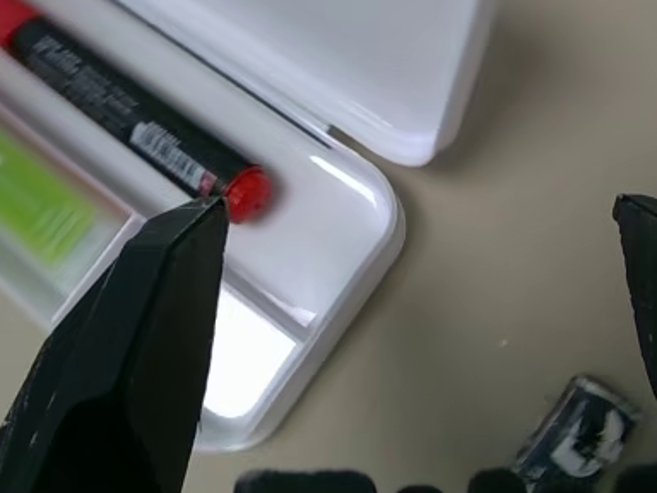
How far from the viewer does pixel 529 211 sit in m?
0.183

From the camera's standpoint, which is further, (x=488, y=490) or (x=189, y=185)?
(x=189, y=185)

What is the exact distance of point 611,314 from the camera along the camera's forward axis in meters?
0.175

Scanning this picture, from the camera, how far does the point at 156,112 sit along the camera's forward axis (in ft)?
0.622

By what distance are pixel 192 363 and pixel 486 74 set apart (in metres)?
0.130

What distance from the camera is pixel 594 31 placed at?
188 millimetres

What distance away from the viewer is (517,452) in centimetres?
17.4

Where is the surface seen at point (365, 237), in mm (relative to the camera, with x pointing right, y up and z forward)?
(10, 3, 185)

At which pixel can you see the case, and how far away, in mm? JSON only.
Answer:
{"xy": [348, 249], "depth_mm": 185}

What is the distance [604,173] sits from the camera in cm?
18.1

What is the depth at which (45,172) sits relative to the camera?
0.644ft

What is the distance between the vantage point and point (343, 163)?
0.189m

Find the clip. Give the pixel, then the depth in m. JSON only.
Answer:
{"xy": [577, 432], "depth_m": 0.167}

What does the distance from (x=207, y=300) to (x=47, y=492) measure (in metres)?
0.043

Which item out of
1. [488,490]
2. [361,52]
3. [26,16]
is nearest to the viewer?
[488,490]

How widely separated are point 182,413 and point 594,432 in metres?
0.112

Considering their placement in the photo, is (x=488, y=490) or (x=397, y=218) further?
(x=397, y=218)

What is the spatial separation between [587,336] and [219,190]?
10.4cm

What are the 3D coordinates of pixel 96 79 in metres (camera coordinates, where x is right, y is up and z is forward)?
(-0.067, 0.049, 0.196)
